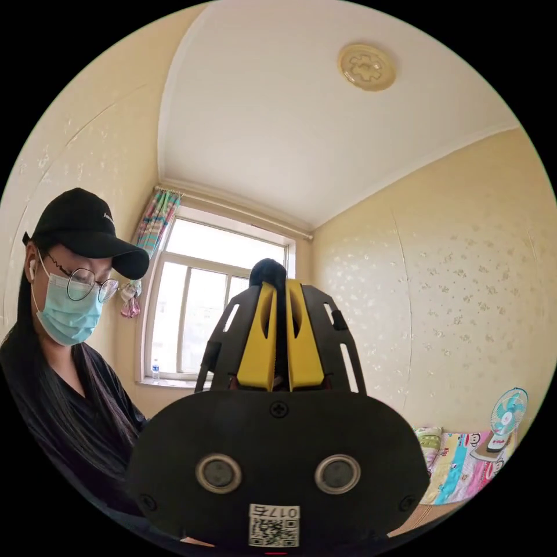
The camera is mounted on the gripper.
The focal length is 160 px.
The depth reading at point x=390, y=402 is 1.08 m.
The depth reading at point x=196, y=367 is 1.73 m.
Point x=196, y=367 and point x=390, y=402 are 2.19 m apart.
